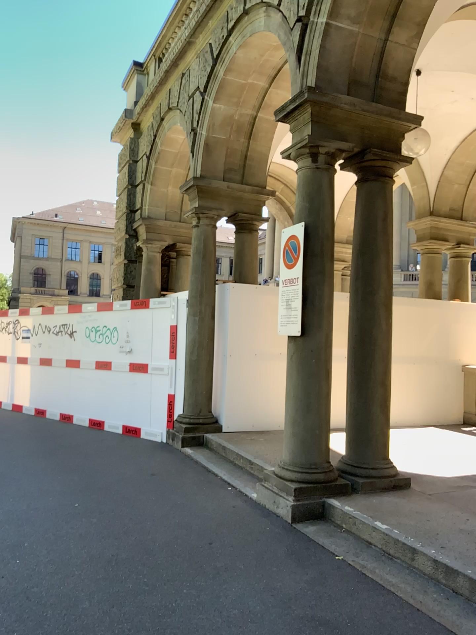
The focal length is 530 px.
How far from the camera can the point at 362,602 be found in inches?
122

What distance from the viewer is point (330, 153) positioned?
190 inches

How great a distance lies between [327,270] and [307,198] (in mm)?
710

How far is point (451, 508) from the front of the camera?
4293 millimetres

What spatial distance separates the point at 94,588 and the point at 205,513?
144 cm

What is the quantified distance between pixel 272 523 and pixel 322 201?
2794 mm

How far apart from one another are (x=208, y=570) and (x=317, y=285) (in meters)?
2.48

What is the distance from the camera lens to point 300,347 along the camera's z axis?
188 inches

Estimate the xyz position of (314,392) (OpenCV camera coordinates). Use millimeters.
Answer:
(675, 679, 4723)

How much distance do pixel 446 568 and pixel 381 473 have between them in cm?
160

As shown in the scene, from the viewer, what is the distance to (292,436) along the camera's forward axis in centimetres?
481

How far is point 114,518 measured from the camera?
14.5 feet

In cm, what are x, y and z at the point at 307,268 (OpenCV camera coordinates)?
(62, -43, 477)

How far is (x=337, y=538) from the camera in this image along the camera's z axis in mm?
4027

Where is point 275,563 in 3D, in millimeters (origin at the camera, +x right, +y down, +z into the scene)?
(246, 1682, 3607)

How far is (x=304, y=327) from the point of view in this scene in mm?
4754

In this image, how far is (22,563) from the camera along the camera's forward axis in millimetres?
3549
